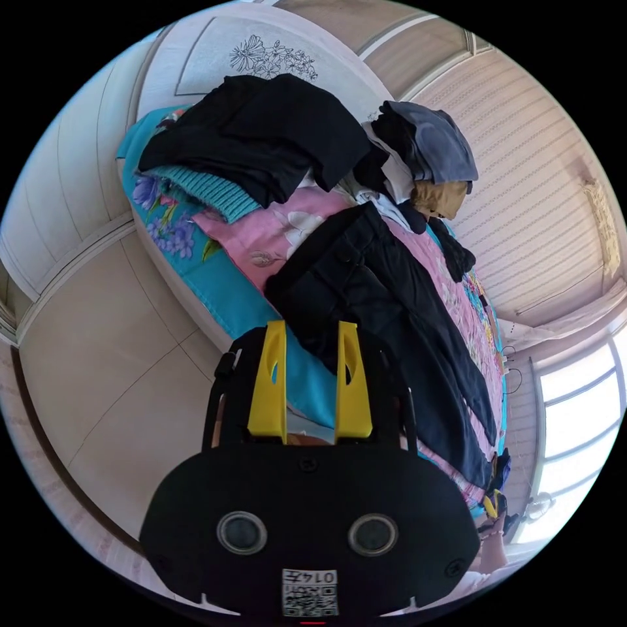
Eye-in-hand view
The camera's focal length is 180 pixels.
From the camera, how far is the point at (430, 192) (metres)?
0.293 metres

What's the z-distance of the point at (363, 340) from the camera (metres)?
0.101 metres

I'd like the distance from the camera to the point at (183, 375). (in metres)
0.568 metres

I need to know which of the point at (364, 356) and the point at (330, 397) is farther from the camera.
the point at (330, 397)

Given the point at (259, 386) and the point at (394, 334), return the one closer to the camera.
the point at (259, 386)

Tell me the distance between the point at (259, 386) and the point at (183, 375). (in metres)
0.704 metres

